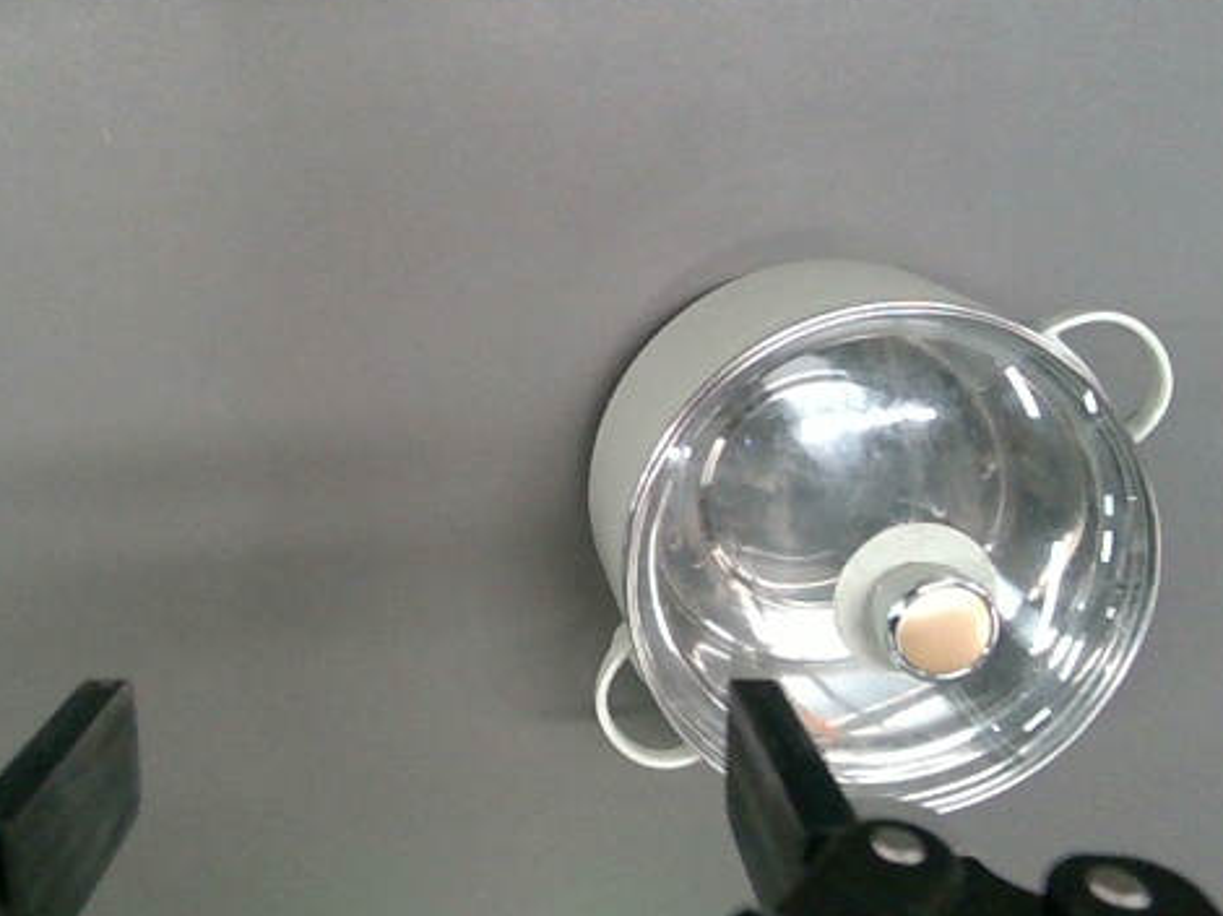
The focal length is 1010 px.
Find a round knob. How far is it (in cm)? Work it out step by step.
Position in the image: (943, 628)
Endpoints: (888, 628), (997, 628)
Span in the image = 997 - 888 = 109 px
True span ~ 4.3 cm
Depth = focal length * true span / span in the image = 1010 * 4.3 / 109 = 39.8 cm
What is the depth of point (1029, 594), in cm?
49.6
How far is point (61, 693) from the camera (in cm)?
61.1
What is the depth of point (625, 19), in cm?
52.8
